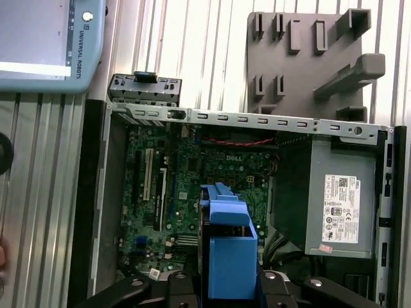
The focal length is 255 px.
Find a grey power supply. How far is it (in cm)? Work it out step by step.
Pixel: (340, 199)
Edge pixels: (320, 254), (328, 137)
Size in the image = √((328 − 320)² + (254 − 137)²) = 117 px
Real size ≈ 13.5 cm
Depth = focal length × real size / size in the image = 255 × 13.5 / 117 = 29.4 cm
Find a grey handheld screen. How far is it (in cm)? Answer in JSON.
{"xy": [48, 42], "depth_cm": 41.5}
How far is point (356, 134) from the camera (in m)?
0.282
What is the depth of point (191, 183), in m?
0.429
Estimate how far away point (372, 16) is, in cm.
46.8
